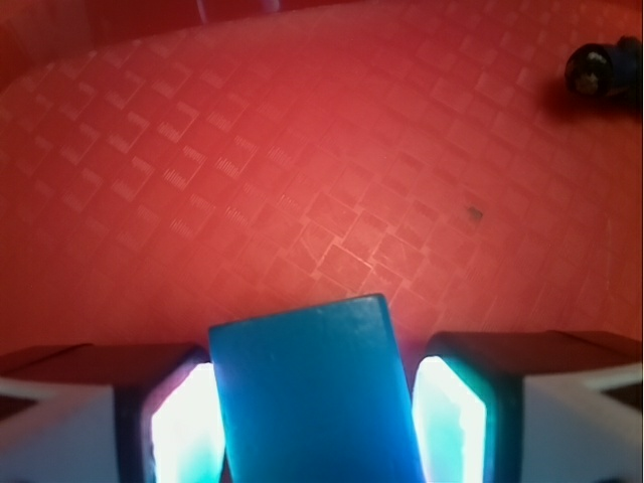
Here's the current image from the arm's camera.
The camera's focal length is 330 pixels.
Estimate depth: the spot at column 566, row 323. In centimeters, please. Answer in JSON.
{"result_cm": 9.3}
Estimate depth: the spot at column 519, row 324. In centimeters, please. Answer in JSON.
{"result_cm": 9.3}
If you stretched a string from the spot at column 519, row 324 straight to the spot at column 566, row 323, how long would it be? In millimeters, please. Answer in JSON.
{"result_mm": 16}
